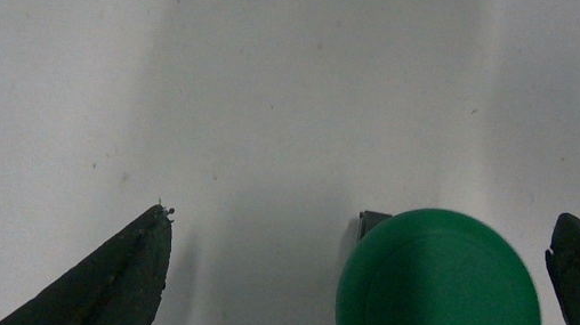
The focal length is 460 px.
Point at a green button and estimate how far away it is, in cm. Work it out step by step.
Position in the image: (438, 303)
Edge pixels: (337, 296), (536, 296)
Span in pixels = 536 - 337 = 199 px
Real span ≈ 3.6 cm
Depth = focal length × real span / span in pixels = 460 × 3.6 / 199 = 8.3 cm
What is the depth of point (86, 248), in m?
0.160
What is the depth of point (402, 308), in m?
0.080
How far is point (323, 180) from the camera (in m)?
0.166
